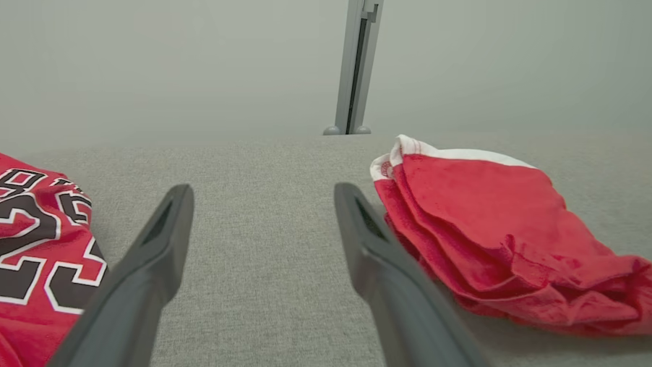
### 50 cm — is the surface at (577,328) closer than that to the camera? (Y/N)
Y.

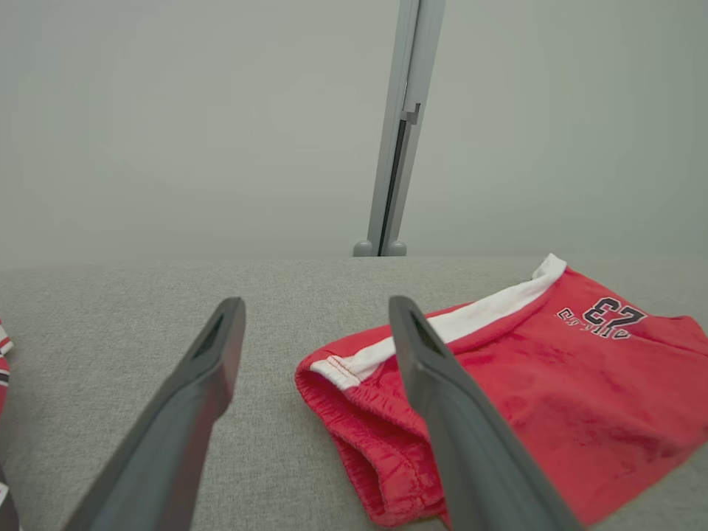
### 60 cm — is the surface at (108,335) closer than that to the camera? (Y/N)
Y.

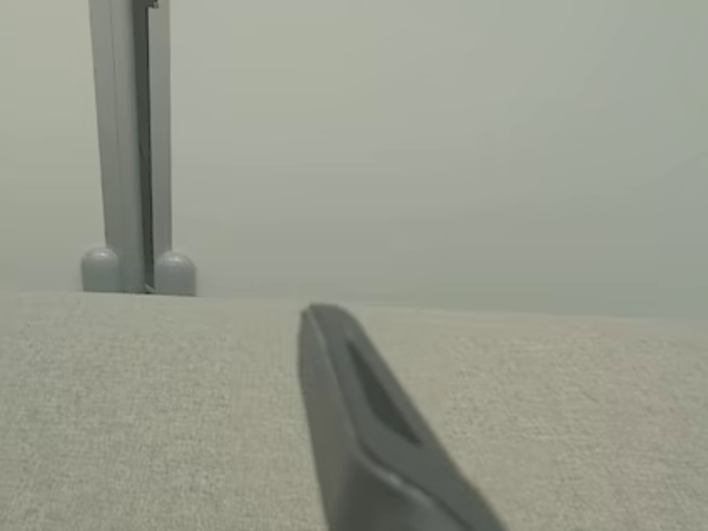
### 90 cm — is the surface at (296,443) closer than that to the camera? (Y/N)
Y.

